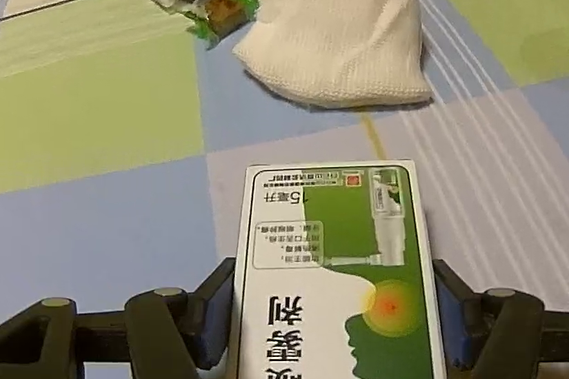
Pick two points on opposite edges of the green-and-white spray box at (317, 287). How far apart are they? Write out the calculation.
Real size ≈ 5.4 cm
Edge pixels: (234, 284), (436, 292)
Size in pixels = √((436 - 234)² + (292 - 284)²) = 202 px
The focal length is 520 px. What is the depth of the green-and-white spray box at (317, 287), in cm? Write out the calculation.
Distance = focal length · real size / size in pixels = 520 · 5.4 / 202 = 13.9 cm
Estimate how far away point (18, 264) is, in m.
0.18
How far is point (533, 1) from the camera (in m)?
0.29
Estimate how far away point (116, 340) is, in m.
0.09
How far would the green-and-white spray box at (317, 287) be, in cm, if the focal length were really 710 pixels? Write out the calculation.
Distance = focal length · real size / size in pixels = 710 · 5.4 / 202 = 19.0 cm
